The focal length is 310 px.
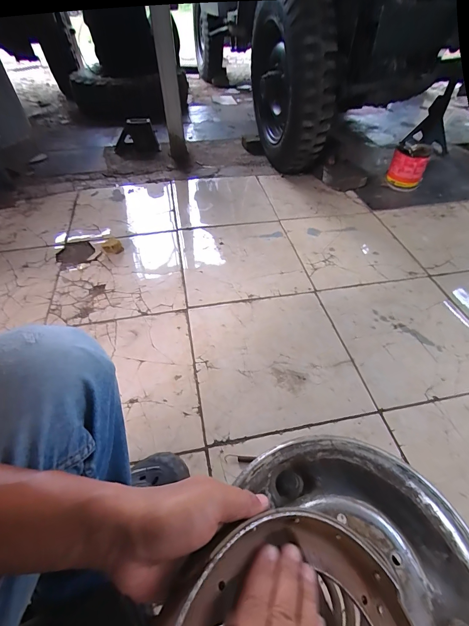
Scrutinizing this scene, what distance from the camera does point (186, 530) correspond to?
7.99 inches

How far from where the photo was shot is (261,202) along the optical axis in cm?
134.0

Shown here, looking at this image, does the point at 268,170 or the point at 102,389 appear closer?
the point at 102,389

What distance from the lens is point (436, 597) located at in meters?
0.28

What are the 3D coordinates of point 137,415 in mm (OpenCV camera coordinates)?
(-222, 233, 703)

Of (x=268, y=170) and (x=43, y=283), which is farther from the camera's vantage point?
(x=268, y=170)

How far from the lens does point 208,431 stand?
0.67 m

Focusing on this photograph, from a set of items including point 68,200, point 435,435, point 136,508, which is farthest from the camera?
point 68,200

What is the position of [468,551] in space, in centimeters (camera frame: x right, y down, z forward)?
(22.6, 23.0, 29.8)

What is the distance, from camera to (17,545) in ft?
0.67

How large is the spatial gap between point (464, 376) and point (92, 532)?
0.87 metres

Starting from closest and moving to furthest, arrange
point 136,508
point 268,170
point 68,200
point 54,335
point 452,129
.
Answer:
point 136,508 < point 54,335 < point 68,200 < point 268,170 < point 452,129

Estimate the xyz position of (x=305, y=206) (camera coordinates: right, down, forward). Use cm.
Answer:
(29.8, -44.8, 129.6)

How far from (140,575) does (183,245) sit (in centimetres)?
101.4

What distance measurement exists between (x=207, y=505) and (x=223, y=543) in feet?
0.10

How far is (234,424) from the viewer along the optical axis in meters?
0.69

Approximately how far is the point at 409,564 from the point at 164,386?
56.2cm

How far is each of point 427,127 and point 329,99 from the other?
85.9 centimetres

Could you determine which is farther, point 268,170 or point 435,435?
point 268,170

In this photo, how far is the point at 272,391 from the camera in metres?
0.74

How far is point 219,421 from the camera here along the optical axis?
0.69 metres

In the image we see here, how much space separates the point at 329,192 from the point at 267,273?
0.58 m

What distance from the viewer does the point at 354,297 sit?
94.2 cm
